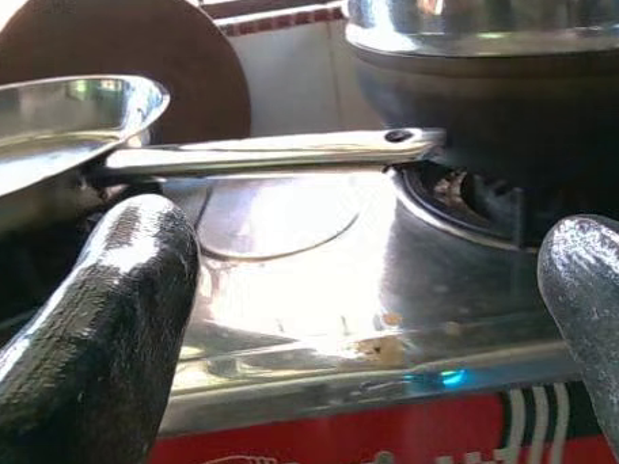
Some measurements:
Prompt: Which lies at the greater depth: point (x=539, y=198) or point (x=420, y=451)?
1: point (x=420, y=451) 2: point (x=539, y=198)
Response: 2

Prompt: As seen in the photo, which lies farther from the camera: point (x=223, y=284) or point (x=242, y=411)?
1: point (x=223, y=284) 2: point (x=242, y=411)
Response: 1

Prompt: How much distance lies between point (x=420, y=451) and point (x=16, y=259), point to point?
1: 21.8 cm 2: 87.3 cm 3: 43.7 cm
Response: 1

Prompt: I'd like to know which is nearer the camera: point (x=470, y=257) or point (x=587, y=258).
1: point (x=587, y=258) 2: point (x=470, y=257)
Response: 1

Prompt: From where this photo was taken, how far away is point (x=16, y=259)?
1: 7.1 cm 2: 28.8 cm 3: 14.3 cm 4: 57.9 cm
Response: 2

Prompt: Determine the distance from point (x=470, y=257) to point (x=539, y=198).
1: 10.2 cm 2: 4.7 cm 3: 7.0 cm 4: 3.2 cm
Response: 2

